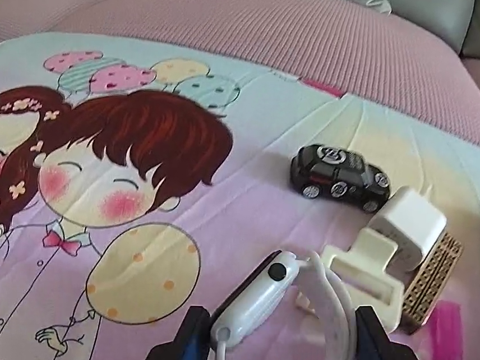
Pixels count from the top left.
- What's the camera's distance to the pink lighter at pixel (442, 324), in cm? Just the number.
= 18.4
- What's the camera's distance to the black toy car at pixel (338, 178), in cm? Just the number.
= 22.2
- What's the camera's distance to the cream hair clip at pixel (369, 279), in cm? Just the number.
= 18.0
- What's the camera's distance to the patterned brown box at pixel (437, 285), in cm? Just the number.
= 19.3
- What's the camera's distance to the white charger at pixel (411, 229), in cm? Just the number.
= 20.2
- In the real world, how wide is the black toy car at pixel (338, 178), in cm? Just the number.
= 3.6
